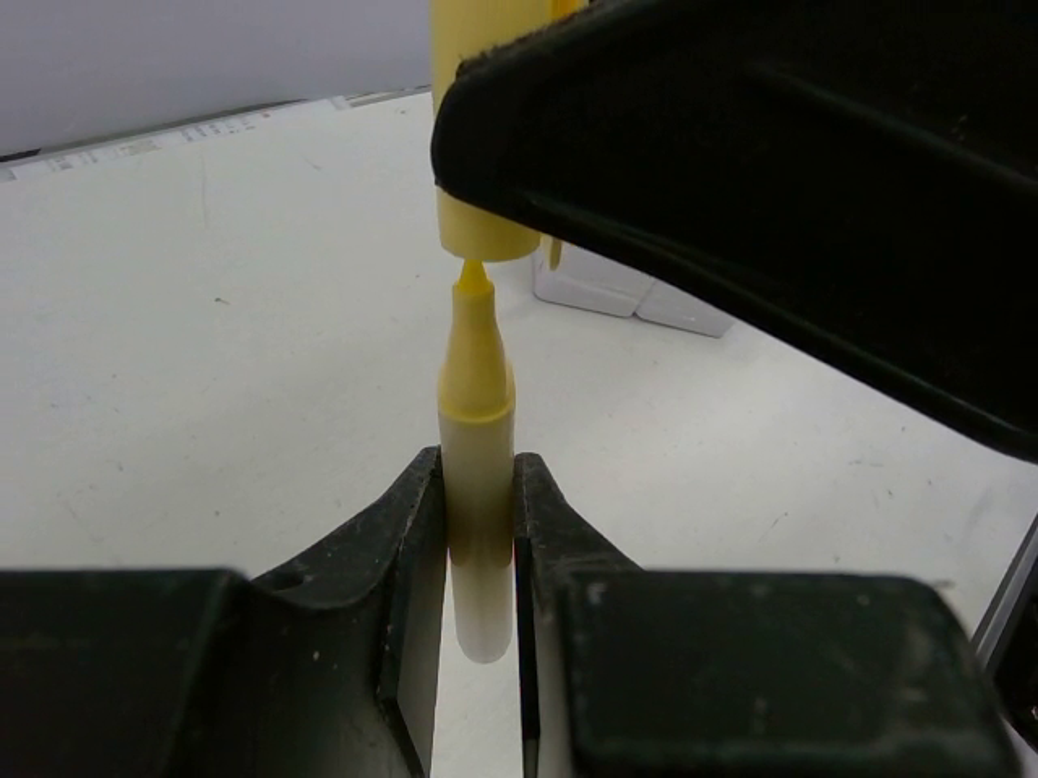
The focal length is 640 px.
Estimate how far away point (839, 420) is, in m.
0.567
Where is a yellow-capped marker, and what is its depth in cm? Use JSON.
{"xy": [477, 388], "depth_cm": 11.0}
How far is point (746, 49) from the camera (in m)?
0.061
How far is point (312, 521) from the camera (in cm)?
38.8
